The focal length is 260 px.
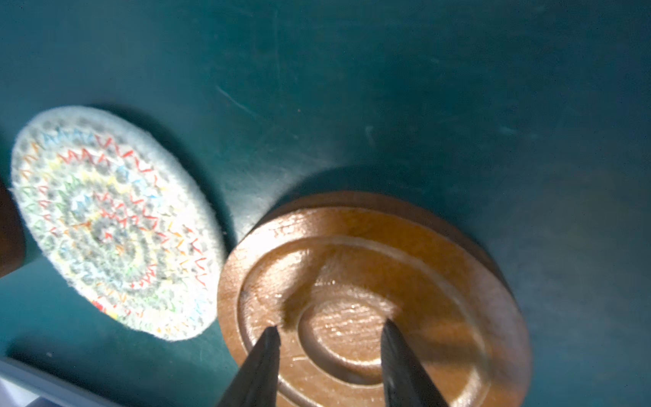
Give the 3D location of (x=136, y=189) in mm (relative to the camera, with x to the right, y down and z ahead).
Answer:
(-70, -5, 95)

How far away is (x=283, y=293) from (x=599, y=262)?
96 millimetres

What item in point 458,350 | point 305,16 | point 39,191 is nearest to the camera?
point 305,16

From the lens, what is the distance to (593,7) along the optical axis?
0.171 ft

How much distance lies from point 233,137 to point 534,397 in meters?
0.136

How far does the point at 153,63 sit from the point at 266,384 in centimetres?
10.0

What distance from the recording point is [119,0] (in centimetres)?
7.6

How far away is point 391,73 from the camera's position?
66mm

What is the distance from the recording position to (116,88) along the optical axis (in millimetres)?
89

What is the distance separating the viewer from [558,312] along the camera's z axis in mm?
80

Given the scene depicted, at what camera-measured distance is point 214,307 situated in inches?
4.36

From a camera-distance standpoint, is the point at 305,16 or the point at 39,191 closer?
the point at 305,16

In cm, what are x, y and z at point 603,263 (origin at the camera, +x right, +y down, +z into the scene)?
(7.6, 1.5, 7.1)

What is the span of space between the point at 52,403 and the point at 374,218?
274 millimetres

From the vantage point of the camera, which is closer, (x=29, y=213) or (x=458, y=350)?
(x=458, y=350)

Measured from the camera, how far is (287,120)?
0.078m

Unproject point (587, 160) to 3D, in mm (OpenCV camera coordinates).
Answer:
(64, -10, 63)

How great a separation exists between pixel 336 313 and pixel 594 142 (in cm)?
8.7

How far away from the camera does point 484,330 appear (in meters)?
0.083

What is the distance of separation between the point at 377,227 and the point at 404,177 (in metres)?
0.016

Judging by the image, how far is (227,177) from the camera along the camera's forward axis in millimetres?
92

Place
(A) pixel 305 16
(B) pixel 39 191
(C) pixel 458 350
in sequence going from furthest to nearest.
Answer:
(B) pixel 39 191 > (C) pixel 458 350 > (A) pixel 305 16

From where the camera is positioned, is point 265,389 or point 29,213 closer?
point 265,389
